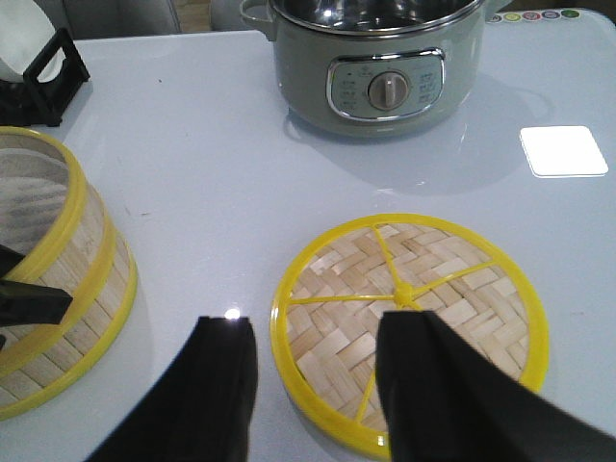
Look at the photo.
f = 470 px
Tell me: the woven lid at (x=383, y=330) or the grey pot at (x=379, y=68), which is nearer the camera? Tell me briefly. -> the woven lid
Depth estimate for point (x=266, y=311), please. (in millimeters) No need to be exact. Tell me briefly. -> Somewhere near 422 millimeters.
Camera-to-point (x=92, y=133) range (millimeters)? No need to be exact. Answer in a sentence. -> It's roughly 615 millimeters from the lens.
